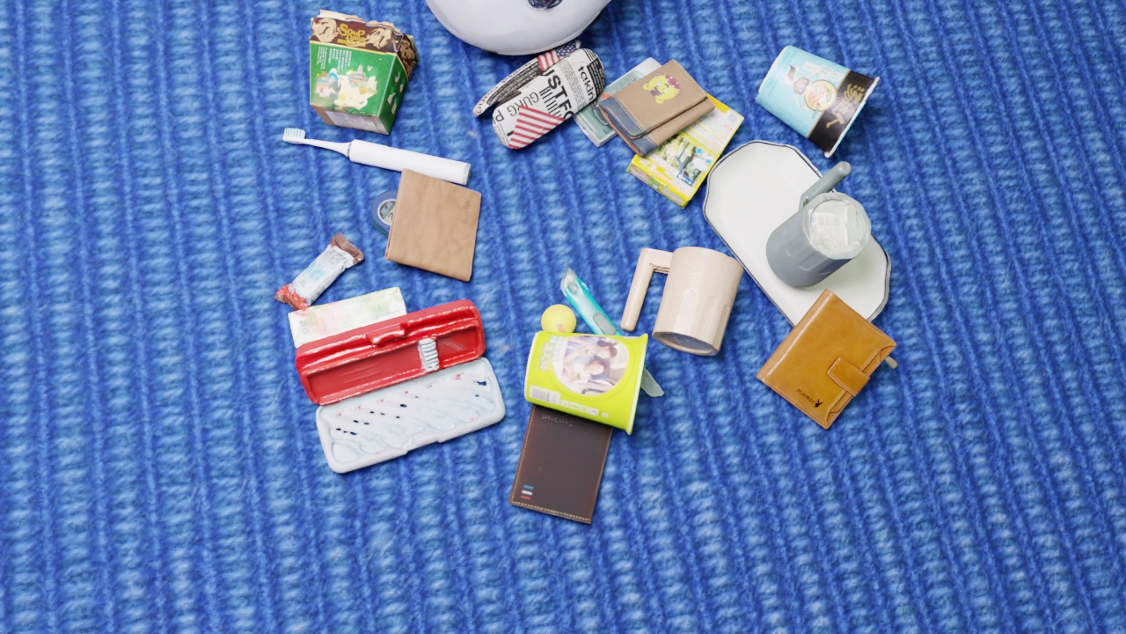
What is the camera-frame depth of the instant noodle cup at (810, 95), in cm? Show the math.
Edges: (771, 64), (856, 118)
Physical span across the view ≈ 12.5 cm
Span in pixels = √((856 − 771)² + (118 − 64)²) = 101 px
Focal length ≈ 810 px
Distance = focal length × physical span ÷ span in pixels = 810 × 12.5 ÷ 101 = 100.2 cm
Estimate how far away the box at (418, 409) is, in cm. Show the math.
Edges: (315, 417), (491, 365)
Physical span across the view ≈ 20.0 cm
Span in pixels = √((491 − 315)² + (417 − 365)²) = 184 px
Distance = focal length × physical span ÷ span in pixels = 810 × 20.0 ÷ 184 = 88.0 cm
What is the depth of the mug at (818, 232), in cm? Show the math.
Edges: (773, 273), (857, 201)
Physical span across the view ≈ 12.6 cm
Span in pixels = √((857 − 773)² + (273 − 201)²) = 111 px
Distance = focal length × physical span ÷ span in pixels = 810 × 12.6 ÷ 111 = 91.9 cm
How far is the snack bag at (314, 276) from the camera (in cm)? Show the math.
Edges: (290, 305), (353, 244)
Physical span across the view ≈ 9.9 cm
Span in pixels = √((353 − 290)² + (305 − 244)²) = 88 px
Distance = focal length × physical span ÷ span in pixels = 810 × 9.9 ÷ 88 = 91.1 cm
